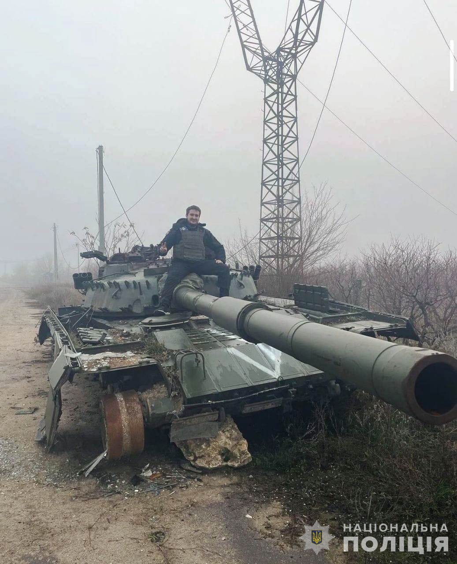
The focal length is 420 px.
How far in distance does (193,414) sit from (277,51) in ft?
54.6

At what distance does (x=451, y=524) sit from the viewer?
325 cm

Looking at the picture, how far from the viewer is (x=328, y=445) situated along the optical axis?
181 inches

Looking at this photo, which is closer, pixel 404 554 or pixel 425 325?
pixel 404 554

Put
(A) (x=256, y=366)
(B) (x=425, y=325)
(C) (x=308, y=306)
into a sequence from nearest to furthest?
(A) (x=256, y=366) < (C) (x=308, y=306) < (B) (x=425, y=325)

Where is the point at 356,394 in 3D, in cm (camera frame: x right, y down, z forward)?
(168, 148, 552)

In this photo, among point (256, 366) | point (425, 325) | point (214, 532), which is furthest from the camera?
point (425, 325)

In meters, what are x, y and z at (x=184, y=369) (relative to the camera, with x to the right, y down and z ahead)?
(-0.47, 0.94, 4.49)

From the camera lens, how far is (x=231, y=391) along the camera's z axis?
4.33 m

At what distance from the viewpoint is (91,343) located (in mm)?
5062

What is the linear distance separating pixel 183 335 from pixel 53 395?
1654 millimetres

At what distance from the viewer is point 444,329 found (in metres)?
9.11

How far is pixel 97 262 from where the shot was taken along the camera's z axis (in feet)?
39.1

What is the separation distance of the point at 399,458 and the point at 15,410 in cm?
545

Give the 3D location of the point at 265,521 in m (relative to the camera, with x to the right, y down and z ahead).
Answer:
(0.31, 2.02, 3.55)

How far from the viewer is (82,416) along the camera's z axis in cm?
611

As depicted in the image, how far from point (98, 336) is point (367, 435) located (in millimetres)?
3498

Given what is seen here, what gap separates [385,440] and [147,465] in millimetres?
2591

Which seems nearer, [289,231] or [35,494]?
[35,494]

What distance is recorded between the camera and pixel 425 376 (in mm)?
2131

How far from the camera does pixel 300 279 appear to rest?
14570 millimetres

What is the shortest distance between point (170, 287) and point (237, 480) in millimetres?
2791

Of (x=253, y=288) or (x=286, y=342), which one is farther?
(x=253, y=288)
